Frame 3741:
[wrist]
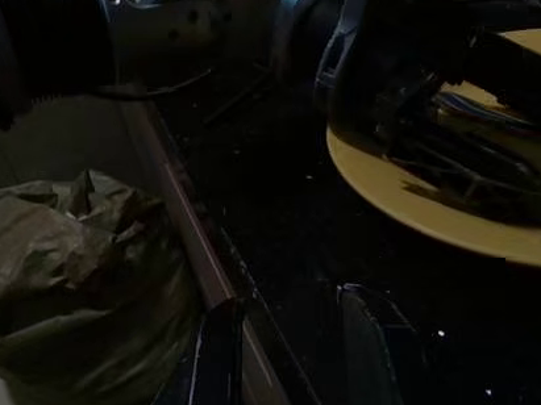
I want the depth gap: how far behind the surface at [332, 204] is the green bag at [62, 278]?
66.9cm

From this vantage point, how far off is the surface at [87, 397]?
104.3cm

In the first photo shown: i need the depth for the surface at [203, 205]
26.9cm

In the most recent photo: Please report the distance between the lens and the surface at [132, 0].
23.0cm

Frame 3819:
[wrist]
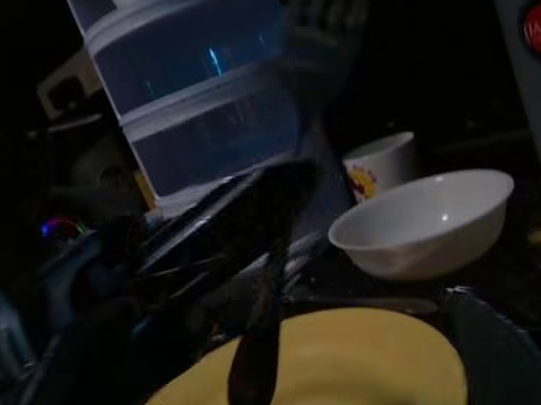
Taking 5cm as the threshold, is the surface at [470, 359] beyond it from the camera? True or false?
true

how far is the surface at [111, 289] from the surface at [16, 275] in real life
3.4cm

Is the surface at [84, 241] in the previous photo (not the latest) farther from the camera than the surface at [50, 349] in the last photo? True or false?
true

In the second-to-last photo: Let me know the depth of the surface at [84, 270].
93.0cm

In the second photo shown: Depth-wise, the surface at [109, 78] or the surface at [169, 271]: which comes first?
the surface at [169, 271]

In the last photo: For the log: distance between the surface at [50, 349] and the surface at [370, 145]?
57.8cm

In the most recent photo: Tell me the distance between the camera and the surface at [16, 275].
18.1cm

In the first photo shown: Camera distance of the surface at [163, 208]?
111.4cm

